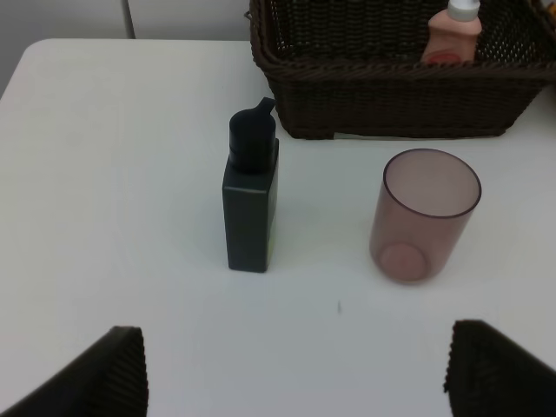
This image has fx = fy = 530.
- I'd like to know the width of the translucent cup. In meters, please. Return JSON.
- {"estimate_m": 0.066}
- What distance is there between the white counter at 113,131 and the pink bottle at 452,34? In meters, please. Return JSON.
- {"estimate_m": 0.350}
